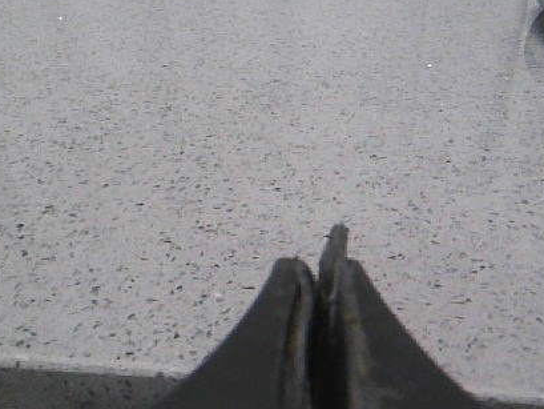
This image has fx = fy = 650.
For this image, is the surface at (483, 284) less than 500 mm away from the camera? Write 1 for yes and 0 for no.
1
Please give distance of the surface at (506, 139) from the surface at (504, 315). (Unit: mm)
124
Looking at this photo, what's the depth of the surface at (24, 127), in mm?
323
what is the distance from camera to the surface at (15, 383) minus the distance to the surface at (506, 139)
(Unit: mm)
-104
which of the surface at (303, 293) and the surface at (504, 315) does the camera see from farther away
surface at (504, 315)
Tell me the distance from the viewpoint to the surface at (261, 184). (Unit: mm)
275
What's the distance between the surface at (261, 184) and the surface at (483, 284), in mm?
101
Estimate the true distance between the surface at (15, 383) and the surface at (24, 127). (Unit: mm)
158
